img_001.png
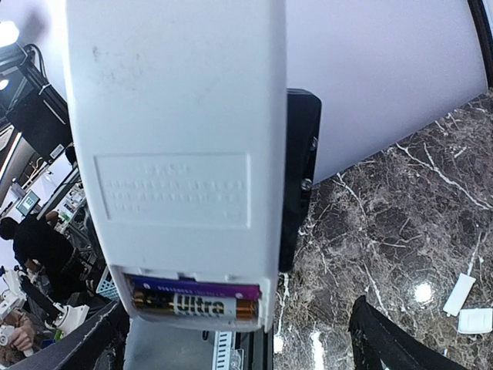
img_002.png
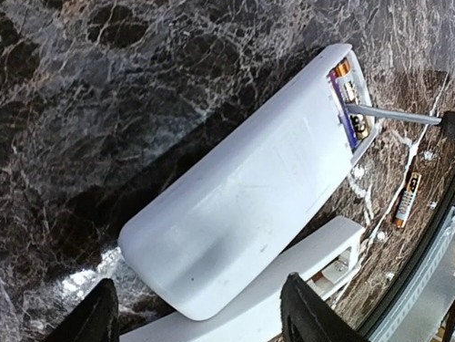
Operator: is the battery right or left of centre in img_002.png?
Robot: right
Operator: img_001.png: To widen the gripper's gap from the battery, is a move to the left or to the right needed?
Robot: right
